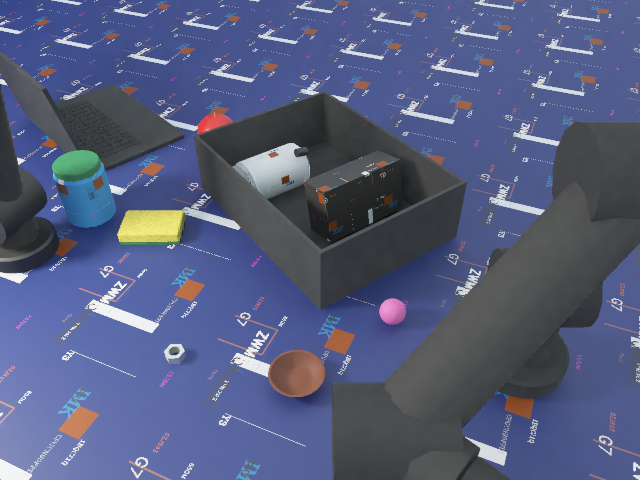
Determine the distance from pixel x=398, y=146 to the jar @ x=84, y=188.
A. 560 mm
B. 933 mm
A
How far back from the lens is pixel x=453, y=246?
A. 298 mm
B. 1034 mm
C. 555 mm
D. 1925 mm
B
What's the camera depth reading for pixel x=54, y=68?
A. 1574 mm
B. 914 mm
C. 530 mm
A
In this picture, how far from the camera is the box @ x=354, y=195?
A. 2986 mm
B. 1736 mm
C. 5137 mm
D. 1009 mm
D
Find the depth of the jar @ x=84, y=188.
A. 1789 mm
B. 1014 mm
B
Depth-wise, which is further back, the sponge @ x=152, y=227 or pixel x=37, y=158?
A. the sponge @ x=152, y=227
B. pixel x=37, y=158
B
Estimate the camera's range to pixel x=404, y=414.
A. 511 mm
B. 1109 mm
A
